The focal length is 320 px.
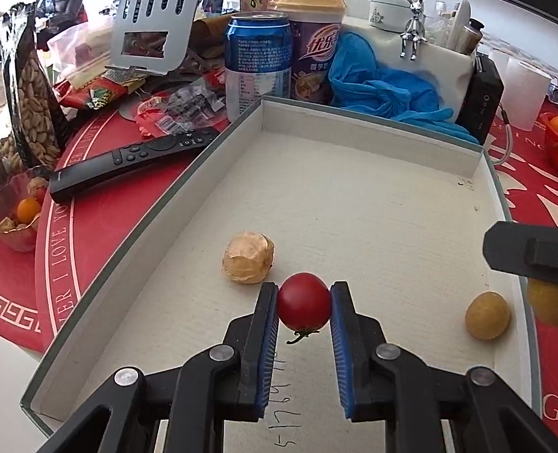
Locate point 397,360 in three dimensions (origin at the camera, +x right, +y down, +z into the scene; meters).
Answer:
(0.031, 0.036, 0.074)

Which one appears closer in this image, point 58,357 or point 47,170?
point 58,357

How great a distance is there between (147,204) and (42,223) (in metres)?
0.10

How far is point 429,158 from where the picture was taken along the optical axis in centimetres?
24.8

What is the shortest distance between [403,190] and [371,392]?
0.19 meters

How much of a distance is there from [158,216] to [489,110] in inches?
12.71

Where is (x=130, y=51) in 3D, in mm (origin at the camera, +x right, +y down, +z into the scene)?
(-182, -205, 305)

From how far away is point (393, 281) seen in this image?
17.0 cm

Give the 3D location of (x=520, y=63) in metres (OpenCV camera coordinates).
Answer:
(0.353, -0.239, 0.317)

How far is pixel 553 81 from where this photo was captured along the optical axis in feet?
3.10

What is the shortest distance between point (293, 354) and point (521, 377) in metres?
0.11

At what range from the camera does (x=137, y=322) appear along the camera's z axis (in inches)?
5.82

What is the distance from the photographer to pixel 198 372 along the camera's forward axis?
0.237ft

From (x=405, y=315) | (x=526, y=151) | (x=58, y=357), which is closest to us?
(x=58, y=357)

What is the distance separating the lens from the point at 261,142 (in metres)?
0.27

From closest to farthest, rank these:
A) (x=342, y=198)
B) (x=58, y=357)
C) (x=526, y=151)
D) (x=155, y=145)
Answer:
(x=58, y=357), (x=342, y=198), (x=155, y=145), (x=526, y=151)

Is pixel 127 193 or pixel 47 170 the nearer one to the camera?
pixel 127 193

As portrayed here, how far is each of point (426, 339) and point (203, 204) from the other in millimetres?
160

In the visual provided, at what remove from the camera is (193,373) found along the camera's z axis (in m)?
0.07

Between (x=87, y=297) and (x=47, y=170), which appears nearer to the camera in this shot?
(x=87, y=297)

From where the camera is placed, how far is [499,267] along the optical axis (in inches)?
3.65

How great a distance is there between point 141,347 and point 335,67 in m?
0.29

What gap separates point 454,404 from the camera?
6.1 centimetres
